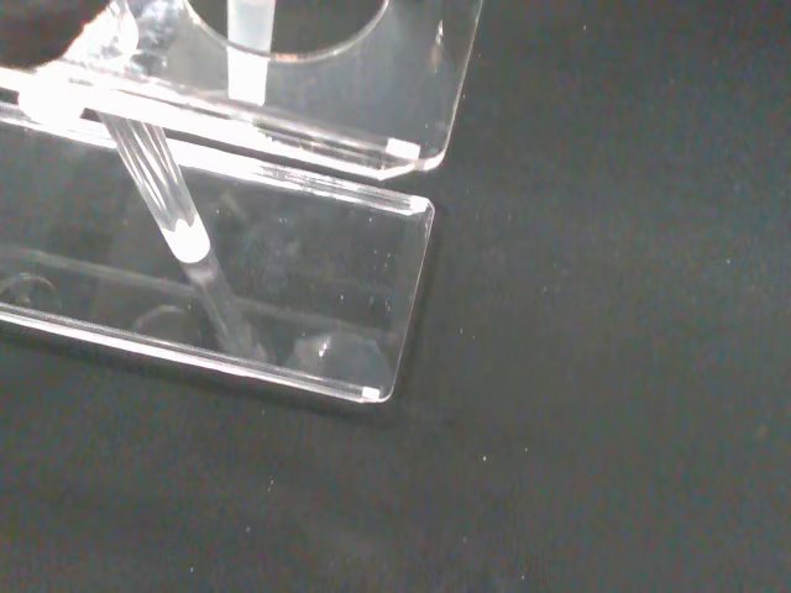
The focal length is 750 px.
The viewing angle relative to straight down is 21°.
